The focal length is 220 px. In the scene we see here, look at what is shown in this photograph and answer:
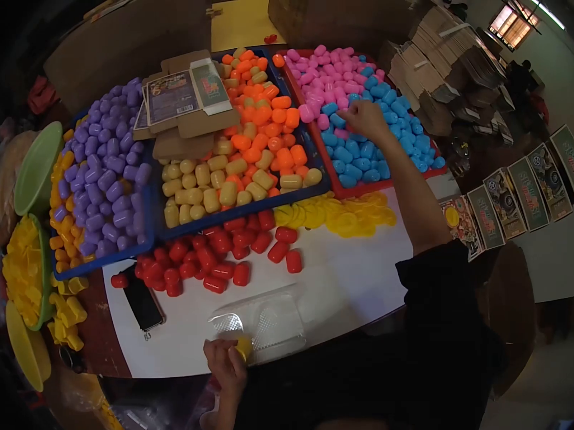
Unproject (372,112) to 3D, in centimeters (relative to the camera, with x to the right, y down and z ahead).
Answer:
(15.3, -18.9, 34.9)

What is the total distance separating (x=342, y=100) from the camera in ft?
1.73

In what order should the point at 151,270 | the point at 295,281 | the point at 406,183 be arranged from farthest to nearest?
the point at 295,281 → the point at 151,270 → the point at 406,183

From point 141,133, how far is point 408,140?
0.62m

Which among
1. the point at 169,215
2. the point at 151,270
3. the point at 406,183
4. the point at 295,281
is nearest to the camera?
the point at 406,183

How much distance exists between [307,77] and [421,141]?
389mm

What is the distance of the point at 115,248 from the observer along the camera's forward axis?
362mm

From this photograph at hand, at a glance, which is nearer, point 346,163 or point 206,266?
point 206,266

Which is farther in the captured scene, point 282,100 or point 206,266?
point 282,100

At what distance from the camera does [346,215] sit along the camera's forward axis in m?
0.47

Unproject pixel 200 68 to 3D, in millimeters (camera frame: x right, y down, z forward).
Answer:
(-239, -388, 461)

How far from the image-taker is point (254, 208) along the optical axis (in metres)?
0.42

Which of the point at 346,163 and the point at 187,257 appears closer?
the point at 187,257

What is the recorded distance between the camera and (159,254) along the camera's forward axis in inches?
15.25

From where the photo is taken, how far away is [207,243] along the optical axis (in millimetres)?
426

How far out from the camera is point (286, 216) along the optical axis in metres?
0.47

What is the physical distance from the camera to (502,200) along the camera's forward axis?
35.2 cm

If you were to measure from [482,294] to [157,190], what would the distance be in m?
0.91

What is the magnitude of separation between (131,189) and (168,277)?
0.21 meters

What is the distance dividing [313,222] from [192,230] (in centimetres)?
25.0

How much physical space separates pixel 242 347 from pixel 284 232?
249mm

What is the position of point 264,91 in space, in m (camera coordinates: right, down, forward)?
(-0.062, -0.311, 0.493)

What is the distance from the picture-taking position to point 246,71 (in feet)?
1.83
